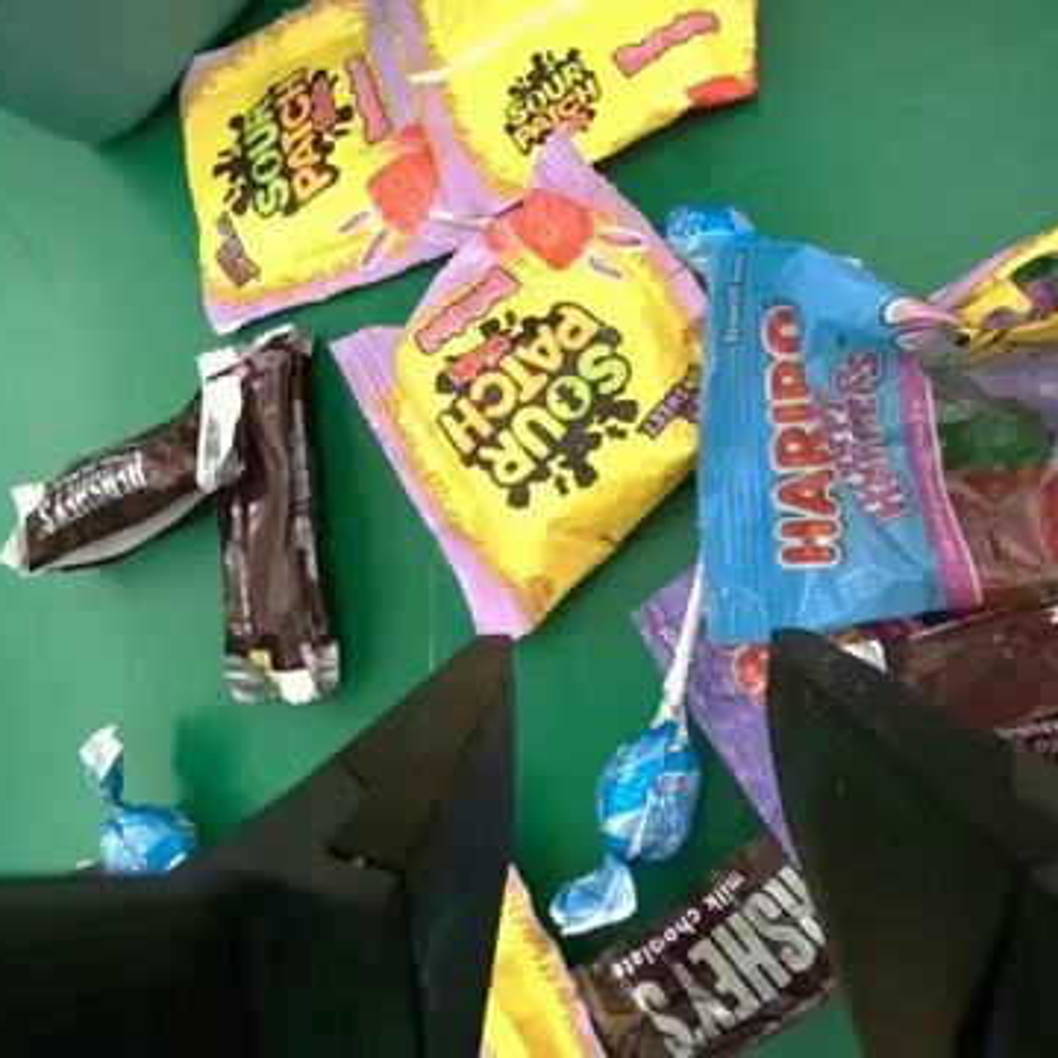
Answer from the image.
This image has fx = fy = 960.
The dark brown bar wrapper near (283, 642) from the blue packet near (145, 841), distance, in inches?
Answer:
2.1
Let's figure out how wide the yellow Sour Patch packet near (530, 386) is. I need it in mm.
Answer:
73
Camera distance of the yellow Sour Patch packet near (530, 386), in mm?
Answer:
194
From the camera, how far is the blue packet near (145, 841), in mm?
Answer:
212
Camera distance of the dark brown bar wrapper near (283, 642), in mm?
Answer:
212
